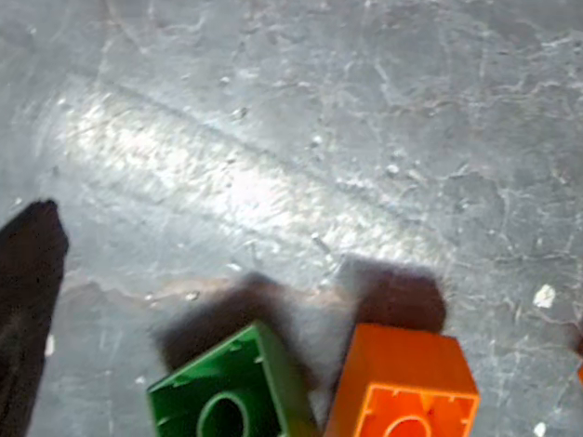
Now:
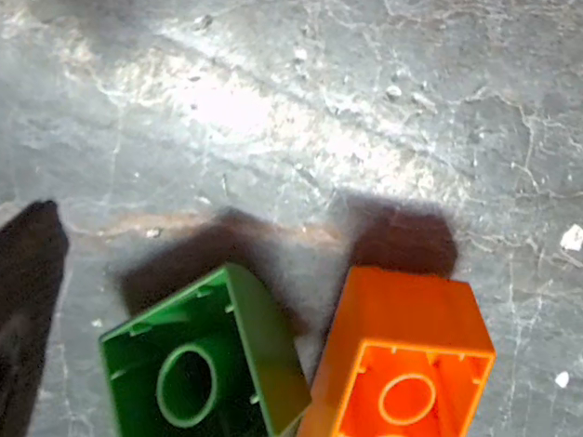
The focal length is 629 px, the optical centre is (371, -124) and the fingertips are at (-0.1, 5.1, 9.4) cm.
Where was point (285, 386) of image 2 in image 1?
[303, 431]
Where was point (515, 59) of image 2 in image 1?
[491, 140]
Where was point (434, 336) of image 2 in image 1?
[428, 380]
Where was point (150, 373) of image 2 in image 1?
[191, 420]
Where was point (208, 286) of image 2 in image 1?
[239, 342]
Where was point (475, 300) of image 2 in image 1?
[463, 354]
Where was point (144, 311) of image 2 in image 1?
[184, 366]
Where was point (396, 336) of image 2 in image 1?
[397, 380]
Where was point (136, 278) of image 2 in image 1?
[175, 337]
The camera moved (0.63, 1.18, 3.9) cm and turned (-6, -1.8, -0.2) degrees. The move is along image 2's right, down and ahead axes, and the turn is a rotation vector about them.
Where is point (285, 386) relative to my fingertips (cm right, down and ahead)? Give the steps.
In image 1: (303, 431)
Lens distortion: small, but non-square pixels can throw off triangulation
Estimated depth: about 13.6 cm
Right of the camera: about -1.9 cm
Down from the camera: about 10.3 cm
Offset = (right, down, depth) - fingertips = (-1.9, 10.3, 13.6) - (-0.1, 5.1, 9.4) = (-1.8, 5.2, 4.2) cm
Would the fingertips close on that exact spot? no
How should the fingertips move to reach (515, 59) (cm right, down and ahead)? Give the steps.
In image 1: (491, 140)
Lens distortion: small
With the camera's turn undone = (491, 140) rotated by (6, 1.8, 0.2) degrees = (506, 67)
Parallax in x = 506 - 515 = -9 px, too small to triangulate
Estimated depth: about 15.1 cm
Right of the camera: about 3.5 cm
Down from the camera: about 4.1 cm
Offset = (right, down, depth) - fingertips = (3.5, 4.1, 15.1) - (-0.1, 5.1, 9.4) = (3.6, -1.0, 5.7) cm
Would the fingertips close on that exact spot? no
